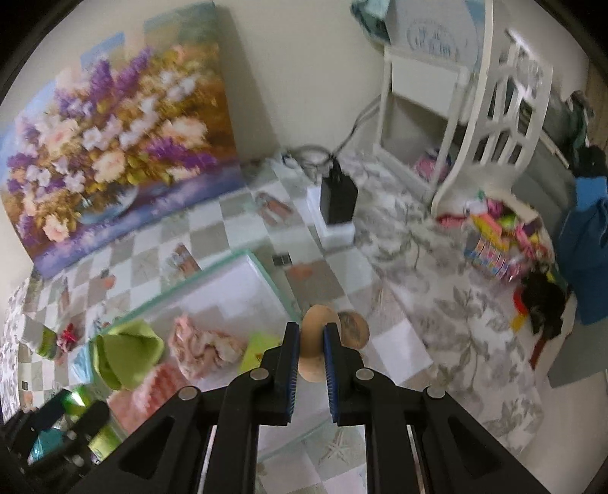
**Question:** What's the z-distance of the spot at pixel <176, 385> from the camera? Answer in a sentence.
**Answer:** I'd estimate 8.6 in.

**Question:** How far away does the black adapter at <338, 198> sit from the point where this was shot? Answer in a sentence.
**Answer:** The black adapter at <338, 198> sits about 11.1 in away.

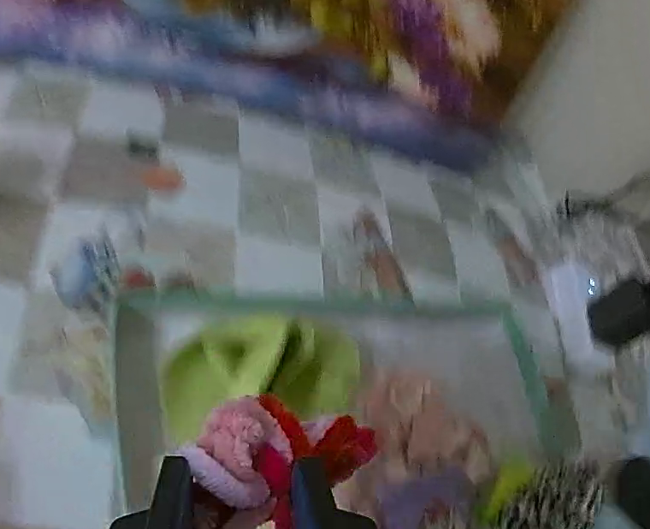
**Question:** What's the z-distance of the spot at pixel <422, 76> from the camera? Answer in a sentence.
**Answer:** I'd estimate 17.6 in.

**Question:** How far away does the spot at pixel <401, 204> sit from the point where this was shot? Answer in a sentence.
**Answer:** The spot at pixel <401, 204> sits about 17.6 in away.

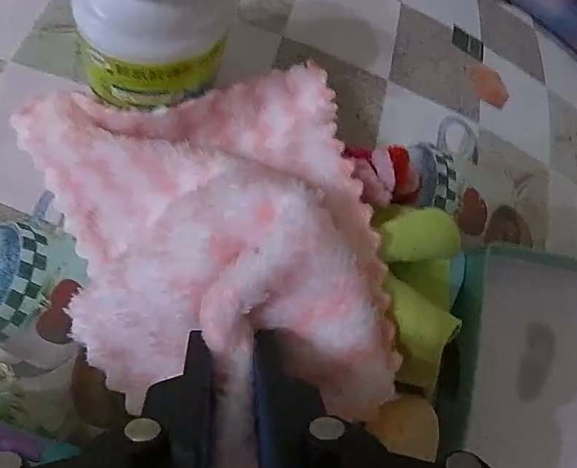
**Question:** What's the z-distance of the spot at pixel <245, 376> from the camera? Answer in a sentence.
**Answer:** I'd estimate 4.3 in.

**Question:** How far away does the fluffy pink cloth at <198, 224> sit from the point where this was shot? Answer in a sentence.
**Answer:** The fluffy pink cloth at <198, 224> sits about 5.0 in away.

